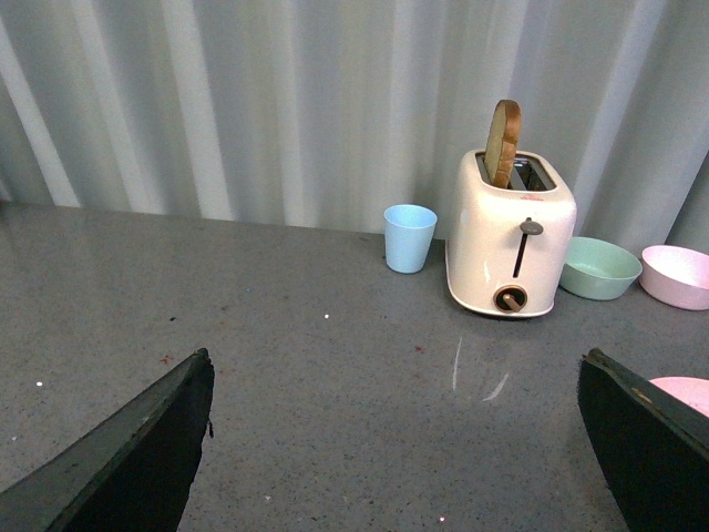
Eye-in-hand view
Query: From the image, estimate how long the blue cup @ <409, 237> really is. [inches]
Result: ~4.2 in
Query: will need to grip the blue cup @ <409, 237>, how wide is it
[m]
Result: ~0.067 m
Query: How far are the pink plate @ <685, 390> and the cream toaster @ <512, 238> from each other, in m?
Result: ~0.226 m
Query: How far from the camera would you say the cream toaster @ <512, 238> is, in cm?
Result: ~49.7 cm
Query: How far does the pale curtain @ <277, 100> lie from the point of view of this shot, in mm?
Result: ~666 mm
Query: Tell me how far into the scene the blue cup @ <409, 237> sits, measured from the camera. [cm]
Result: ~61.8 cm
